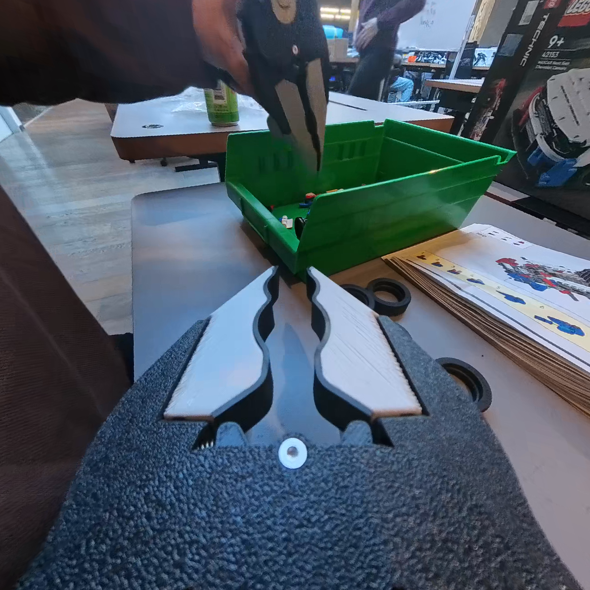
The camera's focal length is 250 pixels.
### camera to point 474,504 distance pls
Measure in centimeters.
4.5

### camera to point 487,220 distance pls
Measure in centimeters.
38.2

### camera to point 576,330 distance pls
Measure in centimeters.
19.3

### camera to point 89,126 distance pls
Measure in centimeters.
357.6

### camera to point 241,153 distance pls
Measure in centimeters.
33.2

